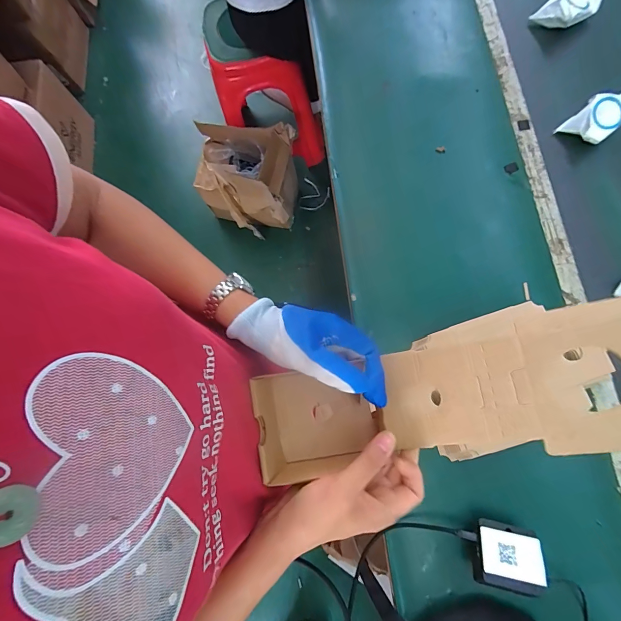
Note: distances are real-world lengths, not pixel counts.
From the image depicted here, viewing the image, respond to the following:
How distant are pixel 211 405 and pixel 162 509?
70 mm

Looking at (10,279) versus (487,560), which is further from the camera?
(487,560)

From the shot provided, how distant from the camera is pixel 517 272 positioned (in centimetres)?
53.2

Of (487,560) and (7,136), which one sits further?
(487,560)

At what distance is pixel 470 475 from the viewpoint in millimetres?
482

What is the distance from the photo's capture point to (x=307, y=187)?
1473 mm

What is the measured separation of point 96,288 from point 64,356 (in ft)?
0.141

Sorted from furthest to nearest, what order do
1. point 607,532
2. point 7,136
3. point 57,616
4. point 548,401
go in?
1. point 607,532
2. point 548,401
3. point 7,136
4. point 57,616

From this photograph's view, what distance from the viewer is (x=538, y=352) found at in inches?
10.65

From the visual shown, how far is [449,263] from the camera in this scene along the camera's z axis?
546mm

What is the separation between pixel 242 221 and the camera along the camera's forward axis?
1317 millimetres

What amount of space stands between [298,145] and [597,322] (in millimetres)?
1373

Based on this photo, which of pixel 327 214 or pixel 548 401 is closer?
pixel 548 401

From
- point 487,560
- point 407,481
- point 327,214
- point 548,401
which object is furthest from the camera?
point 327,214

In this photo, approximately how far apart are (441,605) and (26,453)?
54.9 cm

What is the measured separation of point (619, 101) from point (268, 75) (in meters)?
0.977

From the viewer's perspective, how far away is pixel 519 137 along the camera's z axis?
603 mm

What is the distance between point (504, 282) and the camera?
1.736ft

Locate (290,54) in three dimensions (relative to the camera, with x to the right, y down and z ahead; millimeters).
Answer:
(-59, -831, 1095)

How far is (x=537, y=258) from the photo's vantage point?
1.777 feet

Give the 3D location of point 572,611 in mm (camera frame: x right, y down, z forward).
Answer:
(370, 424, 429)

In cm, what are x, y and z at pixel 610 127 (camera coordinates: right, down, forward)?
(53.5, -32.6, 56.2)

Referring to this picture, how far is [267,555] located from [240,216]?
1.190m
